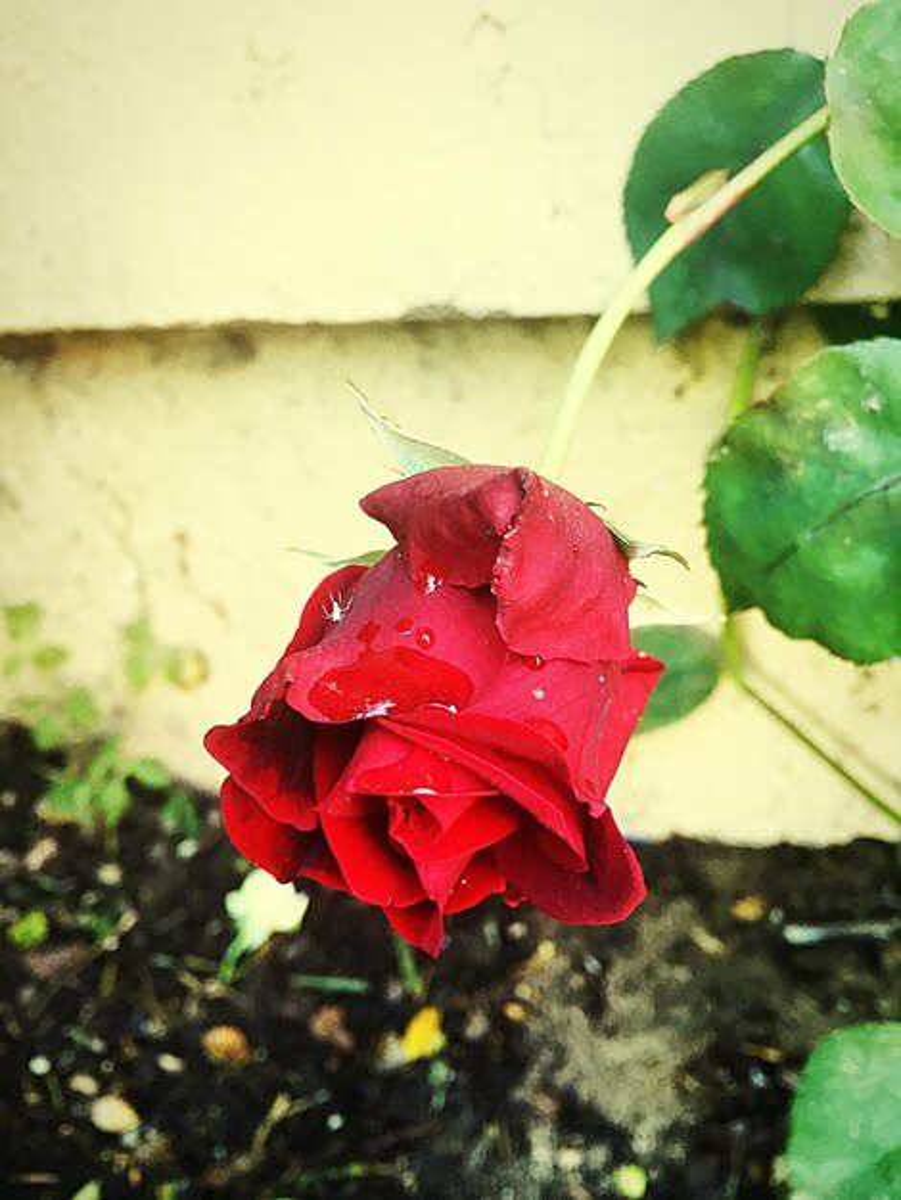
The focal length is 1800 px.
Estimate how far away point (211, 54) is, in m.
0.380
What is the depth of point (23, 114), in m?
0.402
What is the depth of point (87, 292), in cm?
42.5
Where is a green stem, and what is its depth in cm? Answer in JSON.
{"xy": [650, 271], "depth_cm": 29.8}
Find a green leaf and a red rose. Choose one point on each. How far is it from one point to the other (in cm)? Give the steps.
Green leaf: at (765, 215), depth ≈ 34.6 cm
Red rose: at (451, 712), depth ≈ 23.5 cm
Gap in the image plane ≈ 10.7 cm
Depth gap = 34.6 - 23.5 = 11.1 cm
Total distance = √(gap in the image plane² + depth gap²) = √(10.7² + 11.1²) = 15.4 cm
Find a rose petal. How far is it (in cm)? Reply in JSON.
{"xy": [530, 554], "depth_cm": 23.6}
